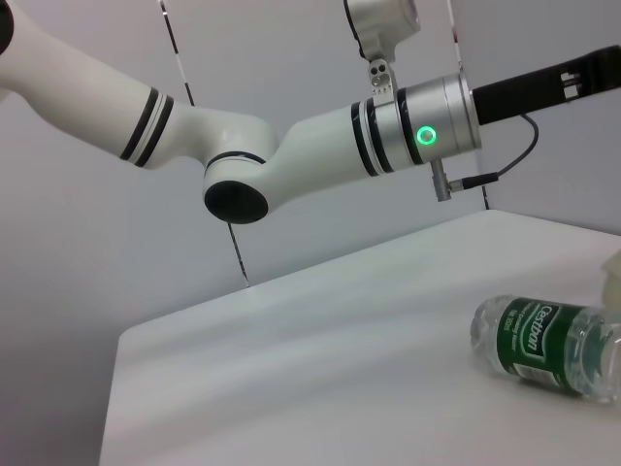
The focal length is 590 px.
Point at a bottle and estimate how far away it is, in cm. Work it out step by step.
Position in the image: (564, 347)
Opposite edges: (542, 384), (554, 302)
Apparent span = sqrt((554 - 542)^2 + (384 - 302)^2) = 83 px
Physical span: about 6.0 cm
Depth = focal length * physical span / apparent span = 590 * 6.0 / 83 = 42.7 cm
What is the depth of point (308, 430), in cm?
46.7
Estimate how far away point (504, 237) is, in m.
0.809
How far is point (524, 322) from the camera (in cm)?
43.4
